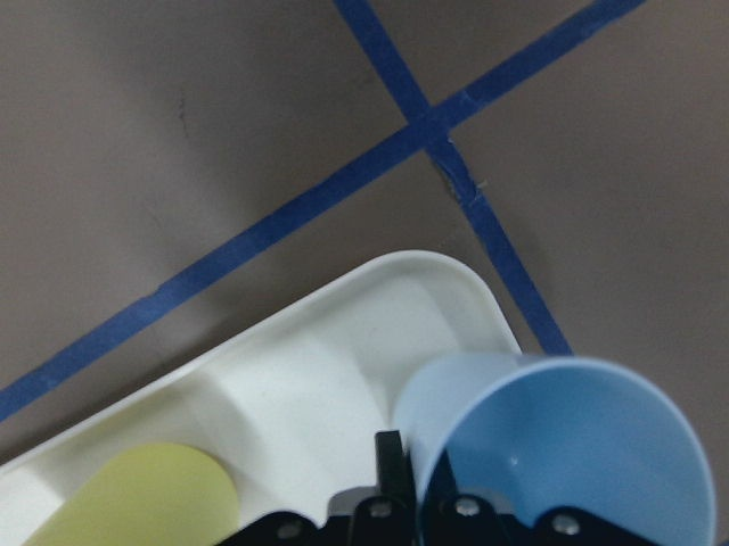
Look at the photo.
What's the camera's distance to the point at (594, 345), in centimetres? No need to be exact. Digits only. 22
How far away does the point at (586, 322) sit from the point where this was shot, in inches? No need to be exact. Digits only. 8
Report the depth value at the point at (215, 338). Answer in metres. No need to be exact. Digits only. 0.20
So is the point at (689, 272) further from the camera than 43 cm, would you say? No.
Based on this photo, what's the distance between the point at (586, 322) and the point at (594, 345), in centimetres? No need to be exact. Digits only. 1
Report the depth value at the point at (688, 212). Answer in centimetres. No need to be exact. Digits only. 21
